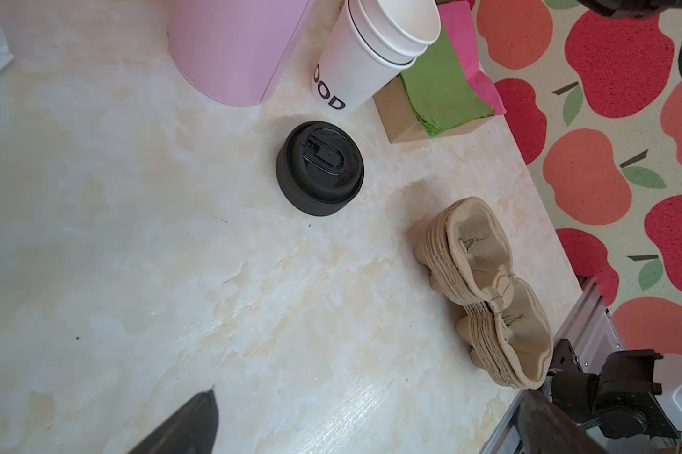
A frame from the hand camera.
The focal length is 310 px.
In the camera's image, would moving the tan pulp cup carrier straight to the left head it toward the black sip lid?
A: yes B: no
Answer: A
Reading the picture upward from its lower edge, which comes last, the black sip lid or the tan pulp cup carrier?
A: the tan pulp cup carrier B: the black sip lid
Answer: B
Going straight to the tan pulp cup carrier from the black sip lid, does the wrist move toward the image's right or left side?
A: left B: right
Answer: B
